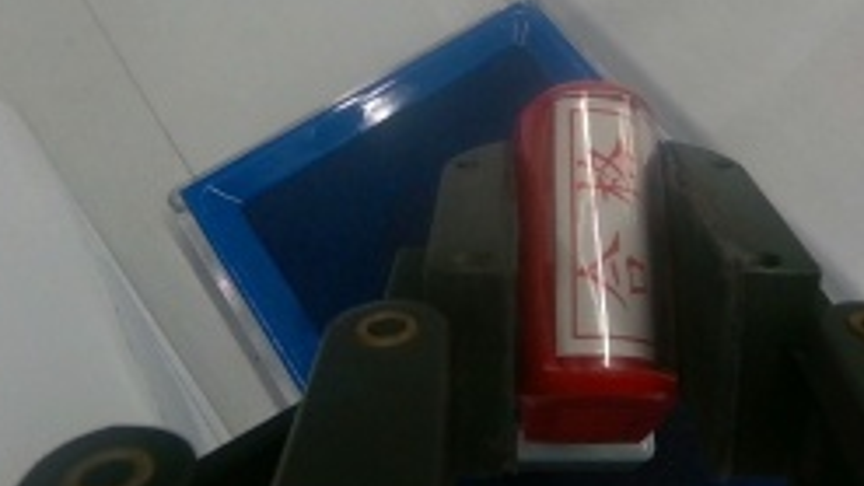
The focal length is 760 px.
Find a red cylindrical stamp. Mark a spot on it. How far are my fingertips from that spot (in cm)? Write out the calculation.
Where the fingertips would meet: pixel (580, 211), depth ≈ 11.2 cm
Red cylindrical stamp: pixel (596, 386), depth ≈ 8.2 cm
Ahead = object depth - fingertip depth = 8.2 - 11.2 = -3.0 cm
Right of the fingertips ≈ -0.1 cm
Down from the fingertips ≈ 1.7 cm
Distance = sqrt(ahead^2 + right^2 + down^2) = sqrt((-3.0)^2 + (-0.1)^2 + 1.7^2) = 3.4 cm
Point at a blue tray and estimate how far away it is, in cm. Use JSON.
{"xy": [306, 211], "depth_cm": 14.3}
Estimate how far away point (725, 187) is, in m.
0.089
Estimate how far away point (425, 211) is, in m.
0.145
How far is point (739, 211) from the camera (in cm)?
8.3
